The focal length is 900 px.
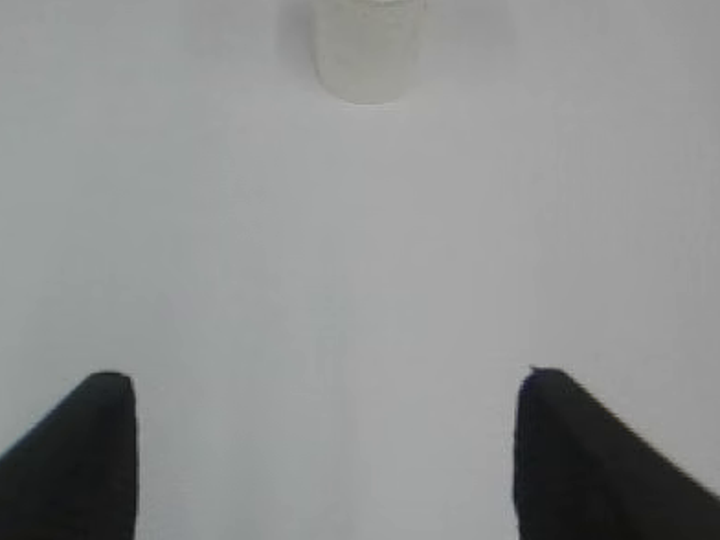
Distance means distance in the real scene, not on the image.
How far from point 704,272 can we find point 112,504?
0.369m

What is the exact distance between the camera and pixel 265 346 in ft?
1.260

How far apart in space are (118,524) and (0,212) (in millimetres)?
333

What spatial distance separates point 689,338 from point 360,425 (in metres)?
0.150

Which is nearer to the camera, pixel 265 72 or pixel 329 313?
pixel 329 313

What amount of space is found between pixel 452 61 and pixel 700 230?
15.4 centimetres

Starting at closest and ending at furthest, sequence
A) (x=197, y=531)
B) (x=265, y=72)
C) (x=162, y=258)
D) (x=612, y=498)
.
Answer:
1. (x=612, y=498)
2. (x=197, y=531)
3. (x=162, y=258)
4. (x=265, y=72)

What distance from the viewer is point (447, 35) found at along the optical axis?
503mm

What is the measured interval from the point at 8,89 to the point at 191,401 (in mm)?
202

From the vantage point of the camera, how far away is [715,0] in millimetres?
538

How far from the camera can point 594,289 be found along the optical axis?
415 millimetres

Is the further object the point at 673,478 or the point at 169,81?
the point at 169,81

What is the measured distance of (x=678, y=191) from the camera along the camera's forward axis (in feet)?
1.483

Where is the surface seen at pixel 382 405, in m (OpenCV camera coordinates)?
(0.009, 0.055, 0.375)

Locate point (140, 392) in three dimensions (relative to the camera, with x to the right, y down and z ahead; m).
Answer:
(-0.089, 0.049, 0.367)

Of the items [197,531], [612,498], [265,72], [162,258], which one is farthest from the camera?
[265,72]

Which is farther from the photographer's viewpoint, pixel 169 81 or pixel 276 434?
pixel 169 81

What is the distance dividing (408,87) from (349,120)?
3.8 centimetres

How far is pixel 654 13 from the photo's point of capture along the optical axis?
527 mm

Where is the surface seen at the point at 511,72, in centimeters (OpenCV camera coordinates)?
(8.2, -10.8, 49.1)

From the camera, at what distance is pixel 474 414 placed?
37.6 cm

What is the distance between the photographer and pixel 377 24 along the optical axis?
1.346ft

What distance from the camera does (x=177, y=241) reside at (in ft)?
1.342
